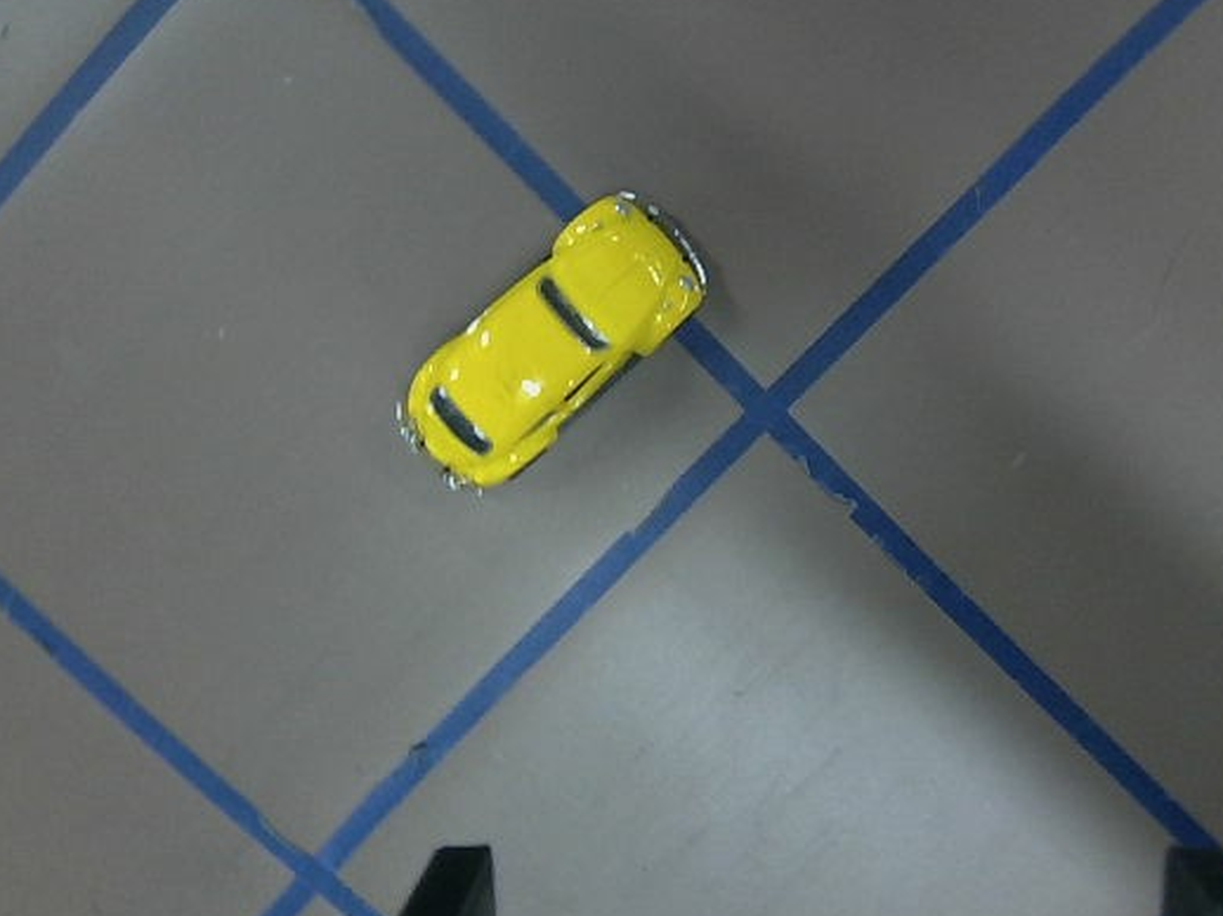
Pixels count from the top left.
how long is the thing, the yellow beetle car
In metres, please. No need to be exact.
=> 0.11 metres
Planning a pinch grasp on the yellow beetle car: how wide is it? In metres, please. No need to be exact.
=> 0.04 metres
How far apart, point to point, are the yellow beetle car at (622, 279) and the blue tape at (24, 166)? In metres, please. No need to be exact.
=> 0.20 metres
